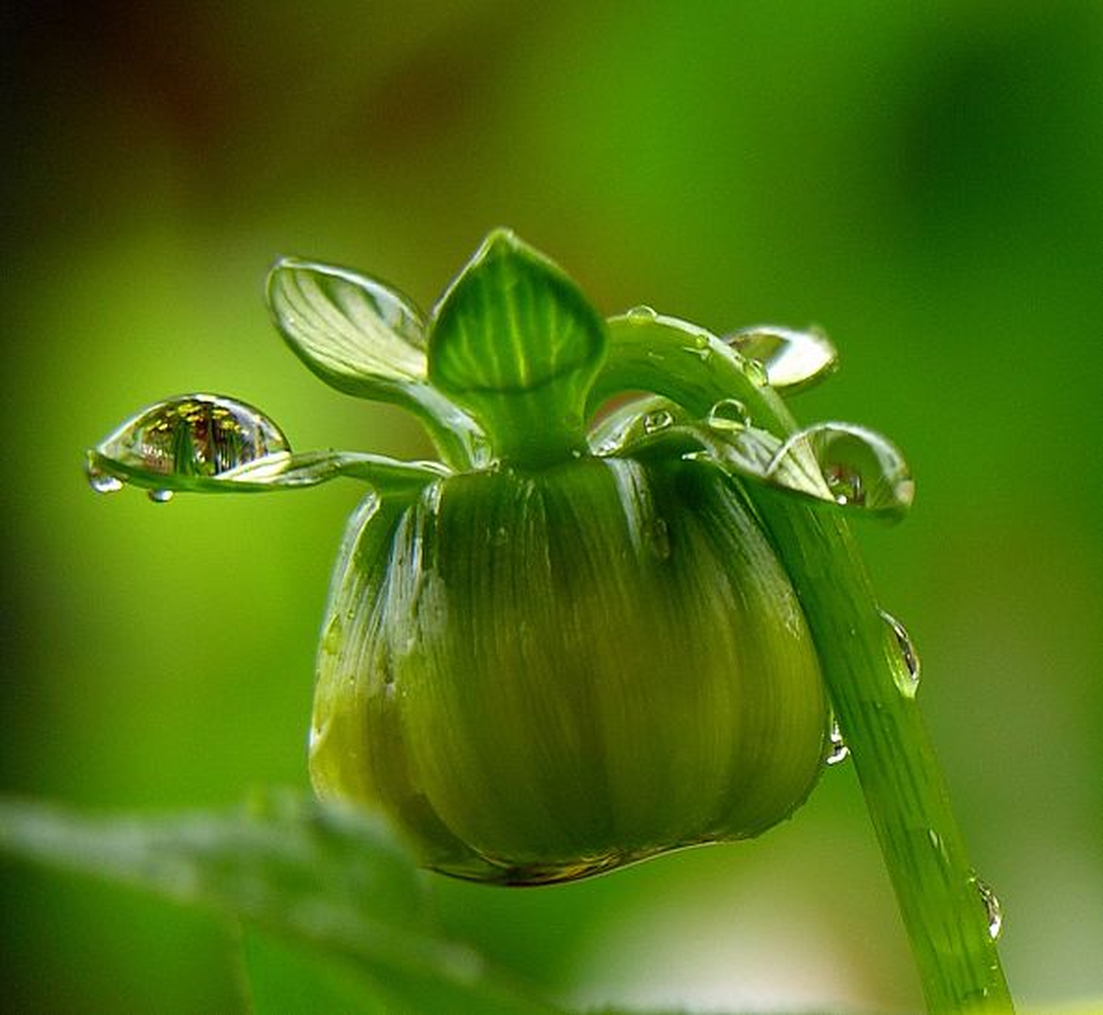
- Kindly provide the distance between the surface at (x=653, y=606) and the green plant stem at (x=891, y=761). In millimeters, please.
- 10 mm
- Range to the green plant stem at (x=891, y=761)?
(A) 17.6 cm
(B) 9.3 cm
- (B)
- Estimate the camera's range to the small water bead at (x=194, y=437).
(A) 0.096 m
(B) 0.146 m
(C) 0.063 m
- (A)
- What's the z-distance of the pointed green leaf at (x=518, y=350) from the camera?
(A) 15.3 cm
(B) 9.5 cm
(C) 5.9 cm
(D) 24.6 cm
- (B)
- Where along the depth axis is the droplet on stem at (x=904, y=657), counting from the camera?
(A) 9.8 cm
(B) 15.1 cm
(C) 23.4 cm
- (A)
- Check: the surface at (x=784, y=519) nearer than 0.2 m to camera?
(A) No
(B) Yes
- (B)
